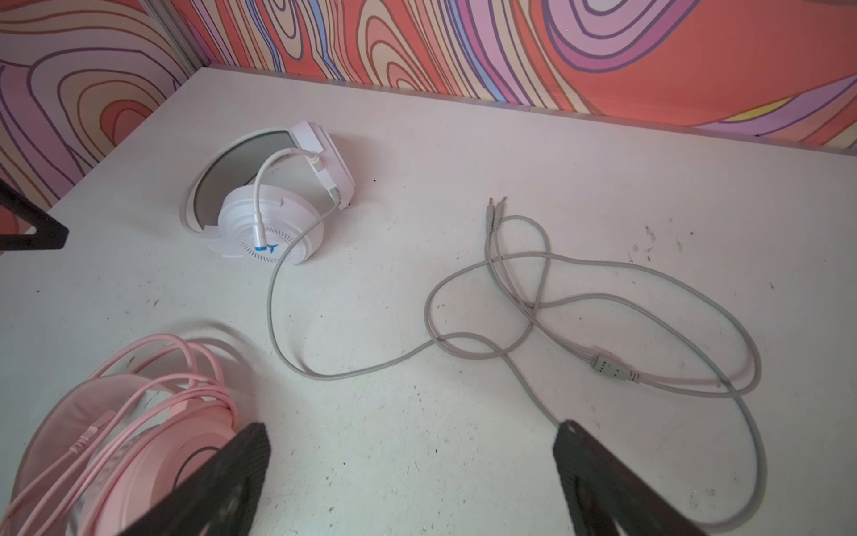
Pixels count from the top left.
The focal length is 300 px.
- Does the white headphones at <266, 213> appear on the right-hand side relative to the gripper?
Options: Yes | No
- No
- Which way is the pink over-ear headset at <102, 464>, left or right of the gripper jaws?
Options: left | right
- left
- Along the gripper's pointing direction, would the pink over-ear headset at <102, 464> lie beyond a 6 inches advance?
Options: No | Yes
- No
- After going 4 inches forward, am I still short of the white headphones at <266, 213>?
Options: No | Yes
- Yes
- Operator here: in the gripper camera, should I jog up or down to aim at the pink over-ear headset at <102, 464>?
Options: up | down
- down
